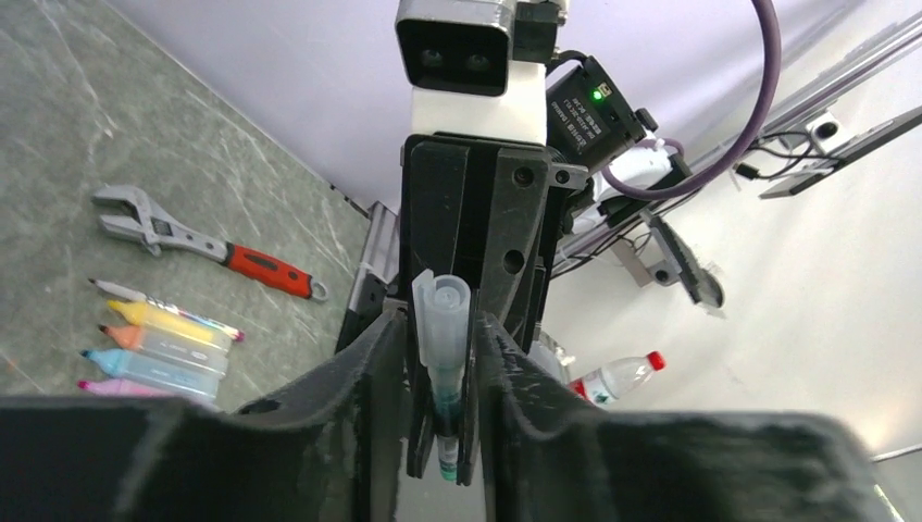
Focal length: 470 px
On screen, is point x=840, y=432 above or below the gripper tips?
below
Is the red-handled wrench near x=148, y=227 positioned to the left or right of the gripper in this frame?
left
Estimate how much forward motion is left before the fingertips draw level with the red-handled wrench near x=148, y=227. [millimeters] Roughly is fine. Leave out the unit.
217
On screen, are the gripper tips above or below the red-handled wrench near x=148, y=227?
below
